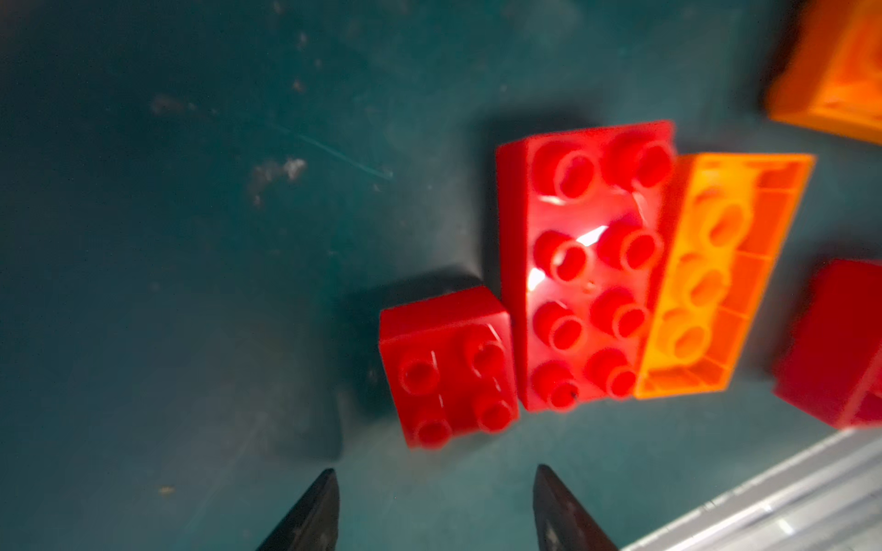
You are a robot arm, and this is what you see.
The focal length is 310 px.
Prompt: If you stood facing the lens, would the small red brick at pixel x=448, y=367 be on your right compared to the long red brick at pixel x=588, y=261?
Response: Yes

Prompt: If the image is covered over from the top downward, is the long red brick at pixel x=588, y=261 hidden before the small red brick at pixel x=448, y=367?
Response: Yes

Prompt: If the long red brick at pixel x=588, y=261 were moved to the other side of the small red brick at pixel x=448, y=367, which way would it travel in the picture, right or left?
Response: Left

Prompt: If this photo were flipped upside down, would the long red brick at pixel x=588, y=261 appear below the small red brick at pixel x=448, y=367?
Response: Yes

